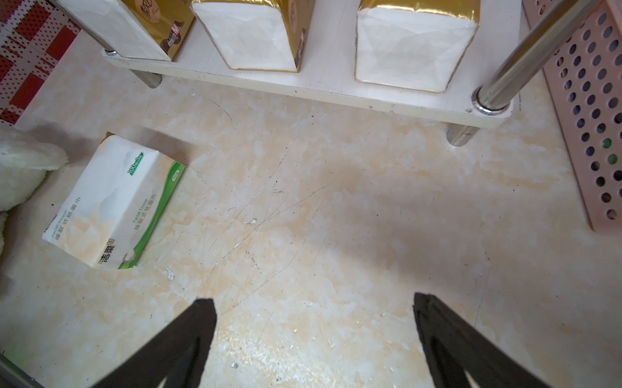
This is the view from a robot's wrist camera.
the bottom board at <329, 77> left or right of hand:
right
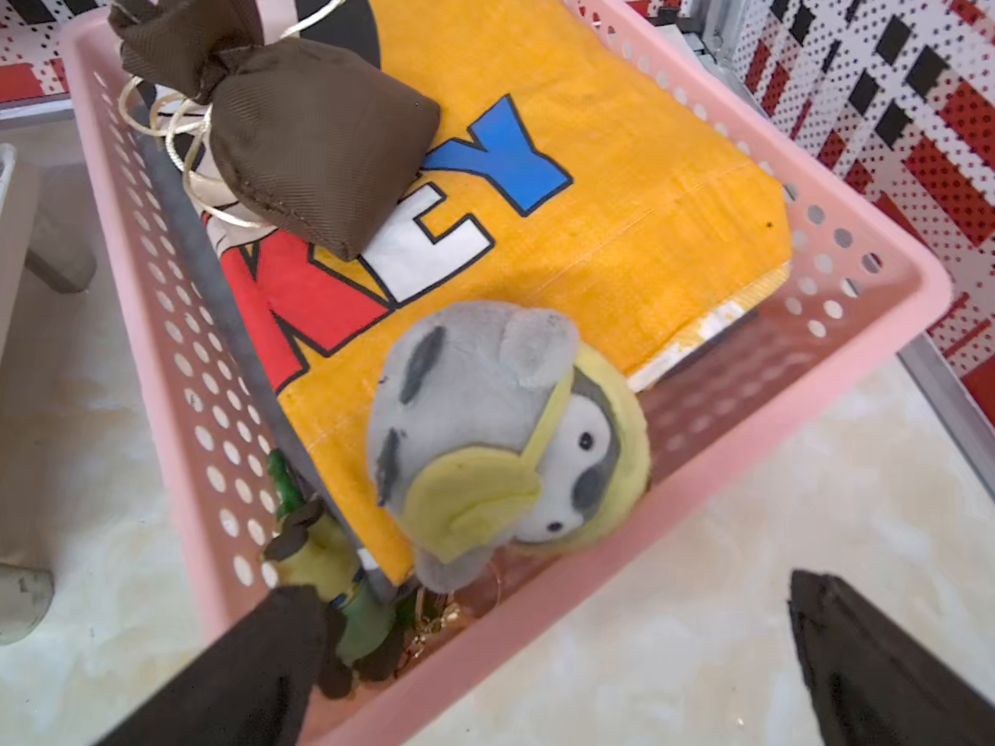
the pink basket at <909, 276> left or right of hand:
right
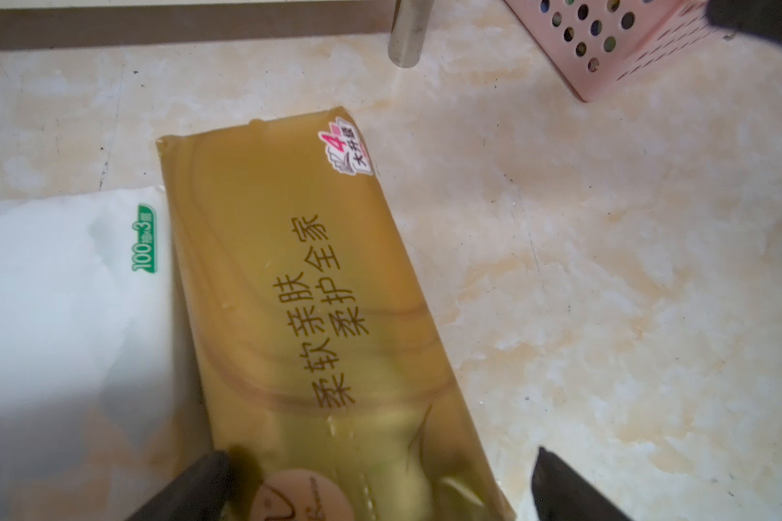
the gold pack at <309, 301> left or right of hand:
left
